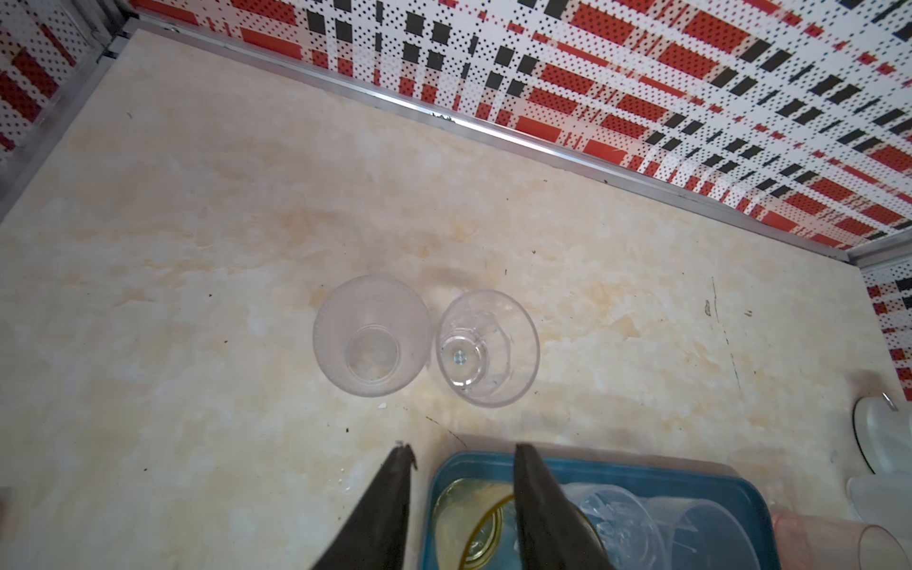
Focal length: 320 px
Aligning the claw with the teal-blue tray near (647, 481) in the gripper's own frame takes 7.7 in to the right and 9.3 in down.
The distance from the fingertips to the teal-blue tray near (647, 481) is 13.4 in.
